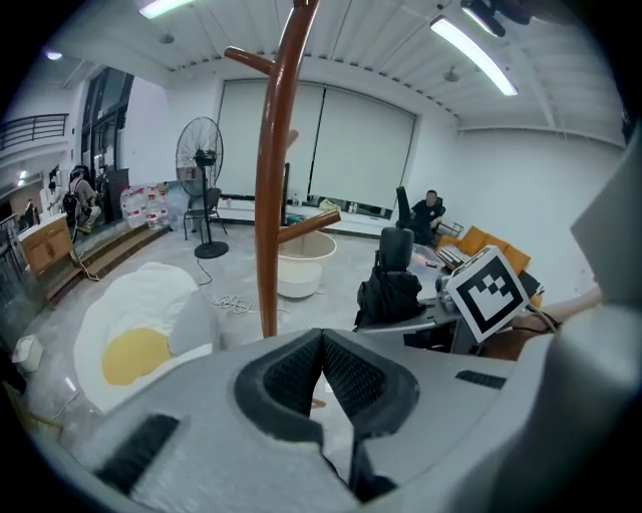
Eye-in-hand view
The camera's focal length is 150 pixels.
Ranking the standing fan near x=201, y=160 and the pole near x=276, y=171 by distance from the camera, which comes out farther? Of the pair the standing fan near x=201, y=160 and the pole near x=276, y=171, the one farther out is the standing fan.
Please report the distance between the lens and the white tub near x=302, y=270. A rough figure will do. The picture puts the white tub near x=302, y=270 at a depth of 987 mm.
What's the depth of pixel x=264, y=254 in this frame? A rough figure will do. By my estimate, pixel x=264, y=254 is 193 mm from the camera.
Estimate how far from the lens the seated person near x=430, y=211 is. A rough figure will do. The picture puts the seated person near x=430, y=211 at a depth of 2363 mm.
Who's farther from the camera here, pixel x=393, y=216 or the umbrella near x=392, y=285? In terms of distance to the camera, between pixel x=393, y=216 and the umbrella near x=392, y=285 the larger belongs to pixel x=393, y=216.
